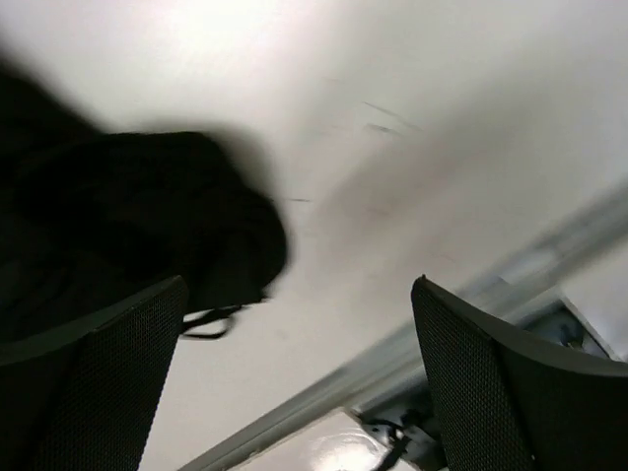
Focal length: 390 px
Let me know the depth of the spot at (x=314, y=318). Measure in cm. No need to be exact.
30 cm
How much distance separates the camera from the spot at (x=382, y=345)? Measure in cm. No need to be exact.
31 cm
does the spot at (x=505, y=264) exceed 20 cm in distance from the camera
Yes
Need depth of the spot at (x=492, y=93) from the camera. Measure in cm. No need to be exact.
22 cm
